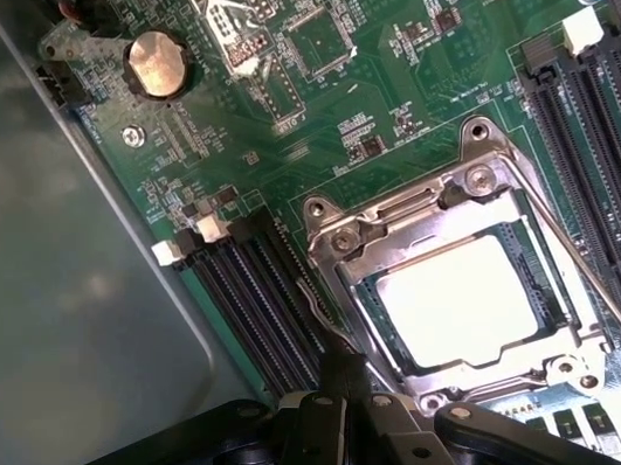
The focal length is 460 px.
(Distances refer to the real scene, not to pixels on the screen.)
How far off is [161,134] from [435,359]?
0.401ft

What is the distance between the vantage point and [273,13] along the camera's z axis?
138 mm

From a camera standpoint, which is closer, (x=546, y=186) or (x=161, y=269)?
(x=546, y=186)

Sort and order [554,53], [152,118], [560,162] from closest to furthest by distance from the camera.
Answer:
[554,53]
[560,162]
[152,118]

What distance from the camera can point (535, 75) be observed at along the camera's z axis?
0.116 meters

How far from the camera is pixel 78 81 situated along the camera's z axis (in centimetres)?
15.8

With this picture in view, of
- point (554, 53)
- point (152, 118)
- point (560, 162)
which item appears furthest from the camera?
point (152, 118)

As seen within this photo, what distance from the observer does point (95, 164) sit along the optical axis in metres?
0.164

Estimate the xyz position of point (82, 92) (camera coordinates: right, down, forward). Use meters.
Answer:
(-0.079, -0.049, 0.158)

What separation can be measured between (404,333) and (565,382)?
5.8cm

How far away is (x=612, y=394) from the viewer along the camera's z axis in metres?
0.156

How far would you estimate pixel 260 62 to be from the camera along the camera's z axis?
14.4 centimetres

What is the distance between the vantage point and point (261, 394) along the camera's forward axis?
0.189 metres

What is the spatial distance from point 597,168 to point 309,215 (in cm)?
8.6

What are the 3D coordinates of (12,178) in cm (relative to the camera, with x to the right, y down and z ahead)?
(-8.8, -1.6, 13.3)

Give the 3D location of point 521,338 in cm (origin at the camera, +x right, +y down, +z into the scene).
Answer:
(6.8, 3.4, 14.8)

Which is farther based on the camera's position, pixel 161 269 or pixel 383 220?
pixel 161 269

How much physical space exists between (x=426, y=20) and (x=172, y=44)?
0.076 metres

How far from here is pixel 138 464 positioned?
83 mm

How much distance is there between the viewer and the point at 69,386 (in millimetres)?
123

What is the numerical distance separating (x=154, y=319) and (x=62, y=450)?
2.13 inches

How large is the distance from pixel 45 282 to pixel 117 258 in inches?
1.20

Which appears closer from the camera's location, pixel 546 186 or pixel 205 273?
pixel 546 186
